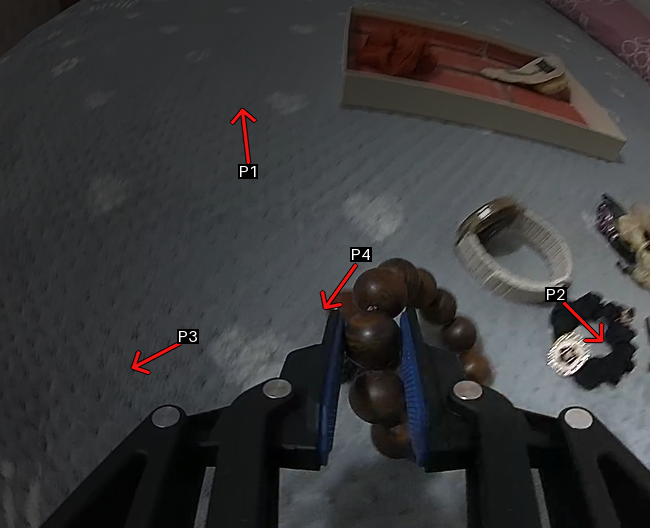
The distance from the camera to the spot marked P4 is 18.9 centimeters.
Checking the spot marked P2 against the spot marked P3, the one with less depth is the spot marked P3.
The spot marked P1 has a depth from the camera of 29.0 centimeters.
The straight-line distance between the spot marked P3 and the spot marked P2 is 27.0 centimeters.
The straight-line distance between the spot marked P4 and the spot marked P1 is 19.8 centimeters.
